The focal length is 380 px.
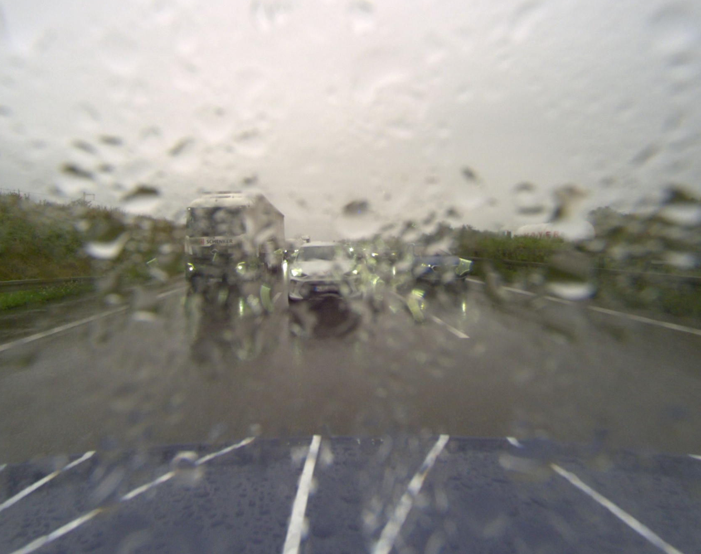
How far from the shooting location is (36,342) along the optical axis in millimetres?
6650

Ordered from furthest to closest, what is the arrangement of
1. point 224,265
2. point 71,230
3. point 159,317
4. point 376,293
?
1. point 71,230
2. point 224,265
3. point 376,293
4. point 159,317

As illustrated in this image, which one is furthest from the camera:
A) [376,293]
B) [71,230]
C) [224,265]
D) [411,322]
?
[71,230]

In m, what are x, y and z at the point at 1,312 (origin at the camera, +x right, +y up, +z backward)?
(-9.63, -0.99, -9.66)

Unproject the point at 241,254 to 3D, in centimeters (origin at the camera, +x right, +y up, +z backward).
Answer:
(-416, 85, -1386)

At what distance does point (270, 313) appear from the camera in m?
9.24

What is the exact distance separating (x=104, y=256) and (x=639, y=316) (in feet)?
79.9

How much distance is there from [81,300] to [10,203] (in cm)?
1266

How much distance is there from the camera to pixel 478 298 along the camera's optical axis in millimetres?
11197

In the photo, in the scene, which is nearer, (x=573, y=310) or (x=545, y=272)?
(x=573, y=310)

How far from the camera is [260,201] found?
16.7 metres

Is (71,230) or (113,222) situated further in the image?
(113,222)

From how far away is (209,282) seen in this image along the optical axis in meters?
13.7

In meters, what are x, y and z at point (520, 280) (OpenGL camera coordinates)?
(5.57, -0.08, -13.20)

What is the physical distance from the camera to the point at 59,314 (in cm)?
1239

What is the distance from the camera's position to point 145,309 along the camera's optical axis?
32.8 feet

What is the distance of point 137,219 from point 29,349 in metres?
31.4

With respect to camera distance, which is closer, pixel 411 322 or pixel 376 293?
pixel 411 322

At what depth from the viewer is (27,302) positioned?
10.7 m

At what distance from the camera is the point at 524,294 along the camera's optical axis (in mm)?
12394

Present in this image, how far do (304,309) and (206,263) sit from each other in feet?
22.5

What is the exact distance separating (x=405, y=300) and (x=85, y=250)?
19515 millimetres

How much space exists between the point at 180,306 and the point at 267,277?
27.3ft
